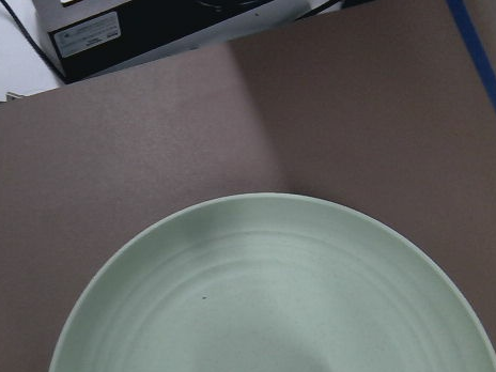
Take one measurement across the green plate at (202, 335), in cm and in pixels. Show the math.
True span ≈ 21.7 cm
Edge pixels: (57, 344), (491, 344)
Span in pixels = 491 - 57 = 434 px
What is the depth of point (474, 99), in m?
0.315
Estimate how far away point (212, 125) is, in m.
0.307
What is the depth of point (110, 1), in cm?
36.2
